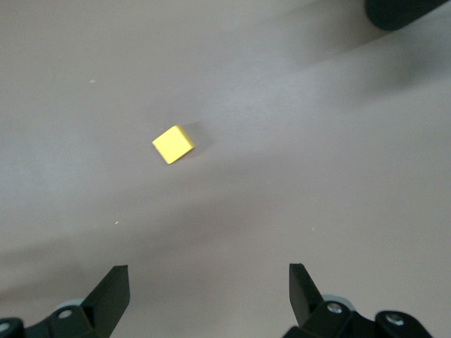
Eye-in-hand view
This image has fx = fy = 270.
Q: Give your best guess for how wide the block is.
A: Probably around 2.2 in.
